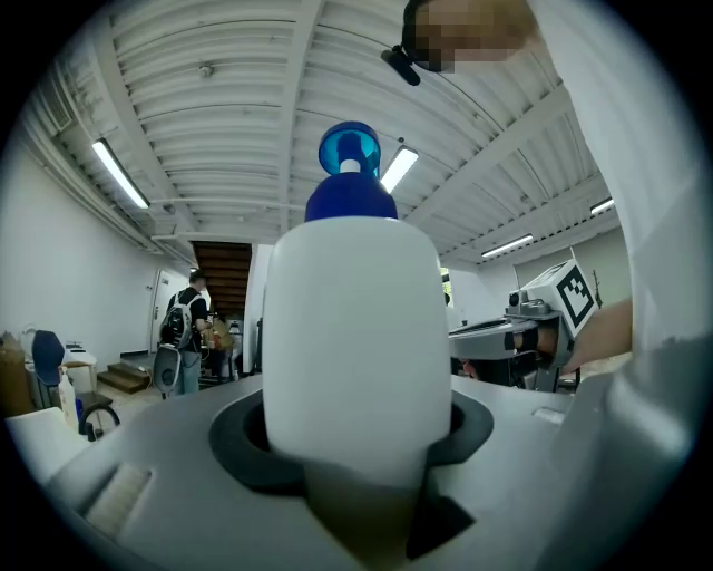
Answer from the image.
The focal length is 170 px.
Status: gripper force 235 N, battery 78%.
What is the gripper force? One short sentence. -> The gripper force is 235 N.
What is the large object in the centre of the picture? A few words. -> A white bottle with a blue top
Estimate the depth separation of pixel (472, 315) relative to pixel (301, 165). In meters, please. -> Close to 3.38 m.
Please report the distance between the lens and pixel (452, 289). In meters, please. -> Looks like 5.60 m.
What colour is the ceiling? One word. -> White
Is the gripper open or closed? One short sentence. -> The gripper is partly open, with its jaws around an object.
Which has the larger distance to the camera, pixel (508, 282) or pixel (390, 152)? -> It's pixel (508, 282).
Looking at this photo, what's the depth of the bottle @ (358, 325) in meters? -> Estimated at 0.06 m.
